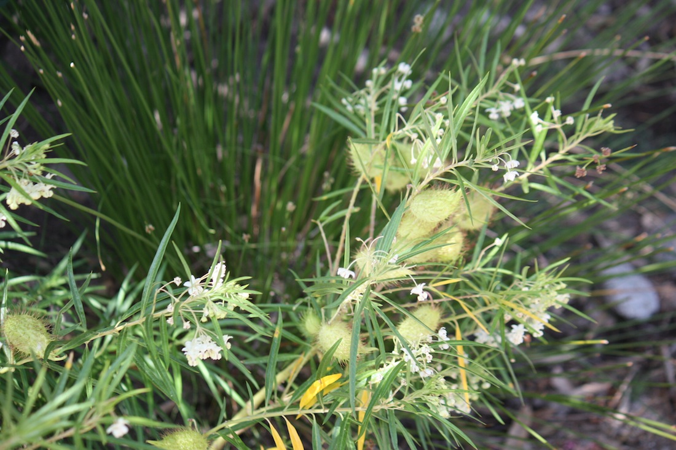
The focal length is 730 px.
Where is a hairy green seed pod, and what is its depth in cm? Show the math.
Pixel: (182, 441)
Edges: (146, 441), (207, 440)
Size in pixels = √((207 − 146)² + (441 − 440)²) = 61 px
True size ≈ 5.0 cm
Distance from the camera = focal length × true size ÷ size in pixels = 730 × 5.0 ÷ 61 = 59.8 cm
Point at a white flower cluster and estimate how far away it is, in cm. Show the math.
Pixel: (535, 309)
Edges: (486, 344), (563, 283)
Size in pixels = √((563 − 486)² + (344 − 283)²) = 98 px
True size ≈ 9.4 cm
Distance from the camera = focal length × true size ÷ size in pixels = 730 × 9.4 ÷ 98 = 70.0 cm
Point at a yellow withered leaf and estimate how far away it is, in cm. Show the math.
Pixel: (317, 389)
Edges: (300, 404), (341, 374)
Size in pixels = √((341 − 300)² + (404 − 374)²) = 51 px
True size ≈ 4.4 cm
Distance from the camera = focal length × true size ÷ size in pixels = 730 × 4.4 ÷ 51 = 63.0 cm
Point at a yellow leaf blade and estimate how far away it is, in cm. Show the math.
Pixel: (462, 364)
Edges: (456, 326), (467, 404)
Size in pixels = √((467 − 456)² + (404 − 326)²) = 79 px
True size ≈ 7.3 cm
Distance from the camera = focal length × true size ÷ size in pixels = 730 × 7.3 ÷ 79 = 67.5 cm
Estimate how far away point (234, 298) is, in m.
0.59
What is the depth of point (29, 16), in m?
0.87
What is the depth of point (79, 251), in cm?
98.9
